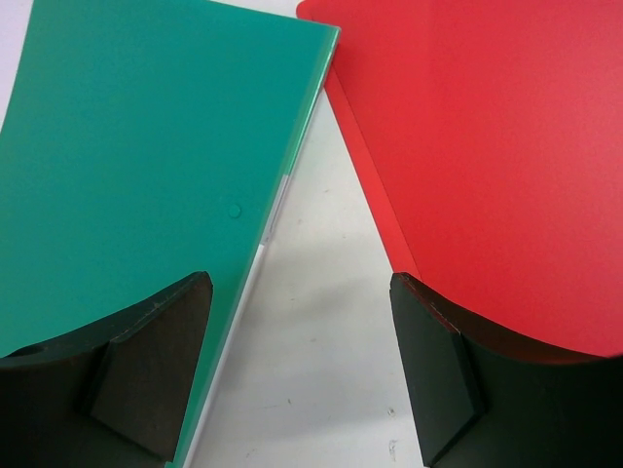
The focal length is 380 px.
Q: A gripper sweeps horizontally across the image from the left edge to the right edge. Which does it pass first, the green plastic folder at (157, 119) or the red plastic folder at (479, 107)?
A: the green plastic folder
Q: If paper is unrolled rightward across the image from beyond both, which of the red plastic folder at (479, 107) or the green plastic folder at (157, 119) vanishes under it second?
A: the red plastic folder
